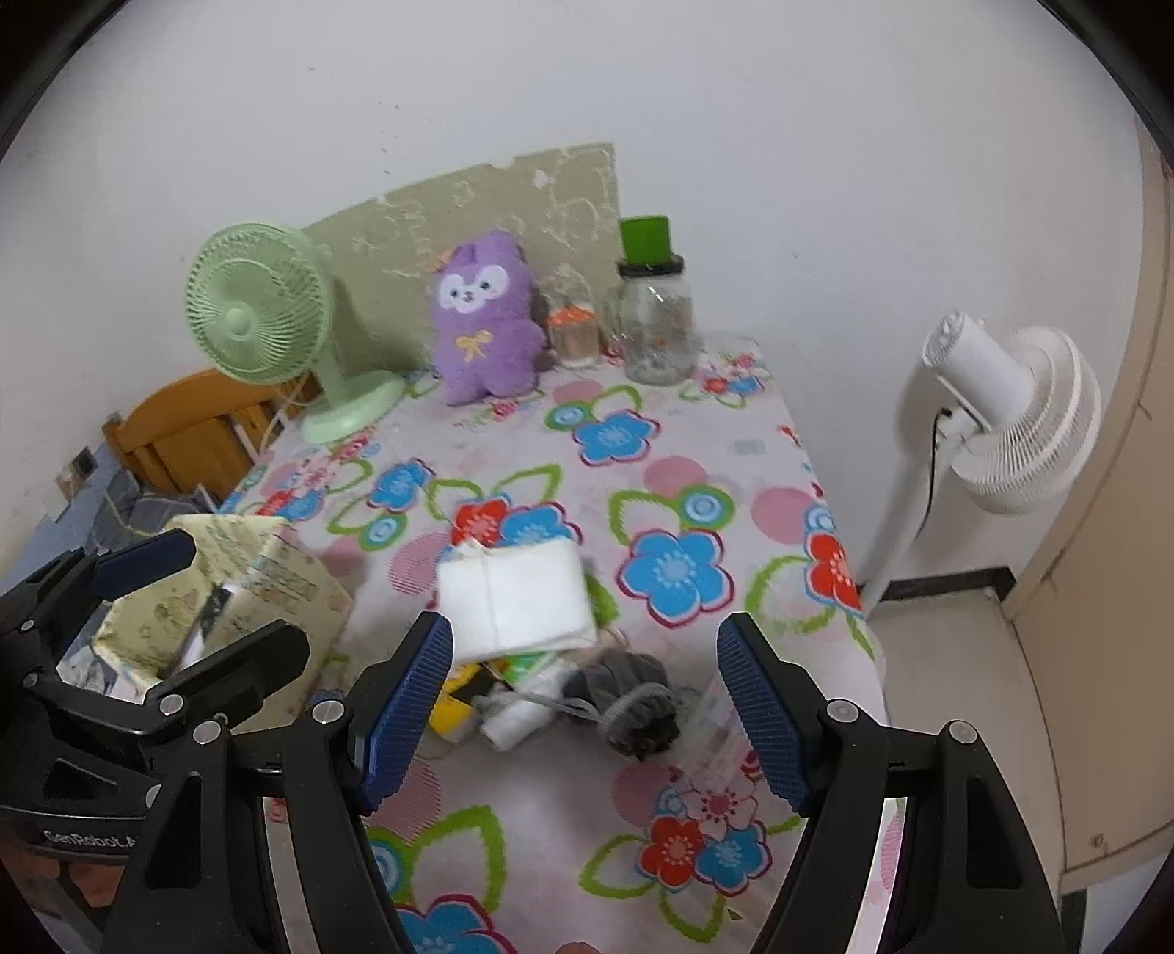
(1) From the camera's view, which of right or left makes the statement 'the purple plush toy lies to the ___ of the green fan' true?
A) left B) right
Solution: B) right
(2) Putting the green fan into the spot the purple plush toy currently occupies means moving it which way in the image, left or right?
A) left B) right
Solution: B) right
(3) If the left arm grips the purple plush toy across its width and the right arm grips the white cloth at (507,601) the same way, which arm's gripper is open wider, left arm or right arm?
A) right arm B) left arm
Solution: B) left arm
(4) Placing ten identical items end to end, which would make the shorter row: ten of the purple plush toy or the white cloth at (507,601)?
A) the white cloth B) the purple plush toy
Solution: A) the white cloth
